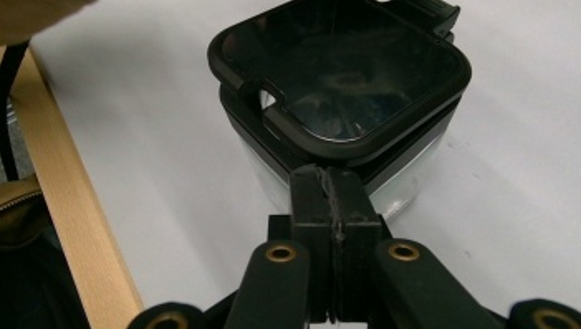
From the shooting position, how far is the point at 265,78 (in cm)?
12.6

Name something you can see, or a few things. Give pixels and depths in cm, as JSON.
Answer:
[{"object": "lid", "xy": [338, 61], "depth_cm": 12.8}]

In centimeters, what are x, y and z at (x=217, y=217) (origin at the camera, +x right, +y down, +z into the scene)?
(-4.1, 3.0, 20.1)

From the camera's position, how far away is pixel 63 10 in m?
0.189

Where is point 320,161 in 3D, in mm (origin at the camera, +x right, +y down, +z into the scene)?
(8, -1, 95)

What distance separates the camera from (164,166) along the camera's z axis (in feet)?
0.730

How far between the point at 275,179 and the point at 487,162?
12.9cm

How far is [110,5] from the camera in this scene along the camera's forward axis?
309 millimetres

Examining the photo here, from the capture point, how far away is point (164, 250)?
0.195 meters

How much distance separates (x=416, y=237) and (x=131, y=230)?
15.6 centimetres

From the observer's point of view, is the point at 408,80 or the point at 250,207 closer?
the point at 408,80

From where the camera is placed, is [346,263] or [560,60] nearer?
[346,263]

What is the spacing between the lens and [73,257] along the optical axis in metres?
0.199

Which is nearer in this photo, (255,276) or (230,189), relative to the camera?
(255,276)

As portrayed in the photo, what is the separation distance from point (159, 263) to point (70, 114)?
0.448ft

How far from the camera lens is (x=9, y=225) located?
0.745 feet

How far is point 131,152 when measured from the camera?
23.0cm

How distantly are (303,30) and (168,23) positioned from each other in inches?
7.53
